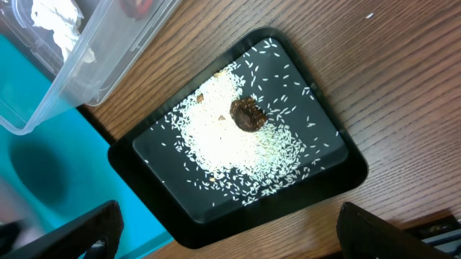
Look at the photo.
Is the black tray at (199,223) at a distance of less than 50 cm from the tips of the gripper fingers? Yes.
